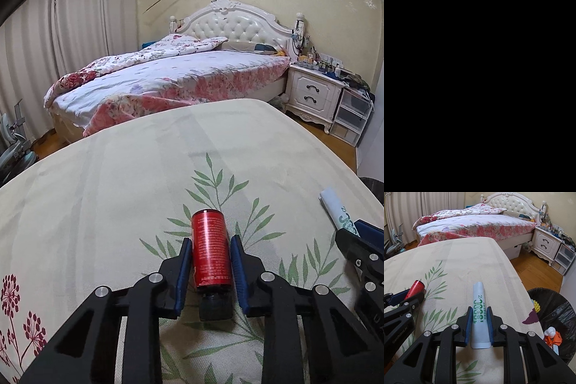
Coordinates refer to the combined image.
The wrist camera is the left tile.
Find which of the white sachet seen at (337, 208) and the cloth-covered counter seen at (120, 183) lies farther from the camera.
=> The cloth-covered counter
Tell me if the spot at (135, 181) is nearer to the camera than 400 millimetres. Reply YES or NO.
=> YES
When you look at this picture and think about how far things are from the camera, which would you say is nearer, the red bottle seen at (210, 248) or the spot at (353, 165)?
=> The red bottle seen at (210, 248)
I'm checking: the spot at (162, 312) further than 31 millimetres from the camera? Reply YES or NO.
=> YES
